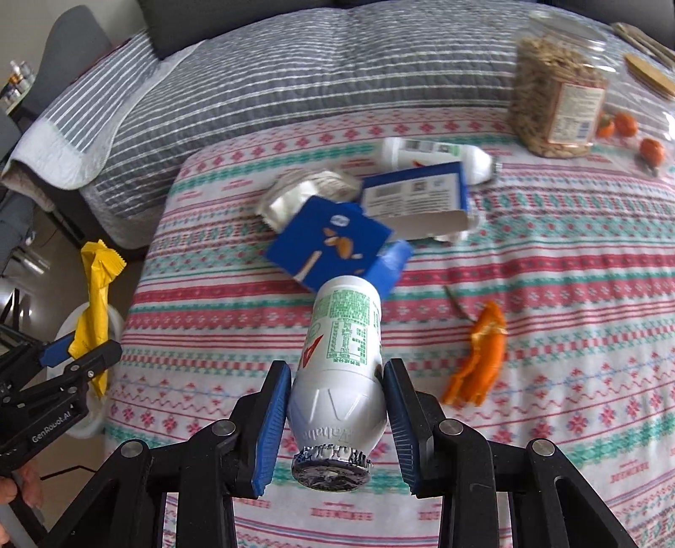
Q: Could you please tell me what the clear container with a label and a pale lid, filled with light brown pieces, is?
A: A jar of dry food
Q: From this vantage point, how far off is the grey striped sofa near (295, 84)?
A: The camera is separated from the grey striped sofa near (295, 84) by 363 millimetres.
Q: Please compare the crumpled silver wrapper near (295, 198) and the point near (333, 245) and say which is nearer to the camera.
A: Checking the crumpled silver wrapper near (295, 198) against the point near (333, 245), the one with less depth is the point near (333, 245).
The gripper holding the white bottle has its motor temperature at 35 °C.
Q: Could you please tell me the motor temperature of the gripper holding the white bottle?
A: 35 °C
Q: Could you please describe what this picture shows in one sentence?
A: Black robotic grippers work over a table with a patterned cloth and scattered litter, one holding a white bottle and another holding a yellow wrapper, with a striped sofa behind.
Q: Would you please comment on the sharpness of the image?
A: The image is a little soft, but the main objects are easy to make out.
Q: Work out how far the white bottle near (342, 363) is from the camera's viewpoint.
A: In camera coordinates, the white bottle near (342, 363) has a depth of 105 millimetres.
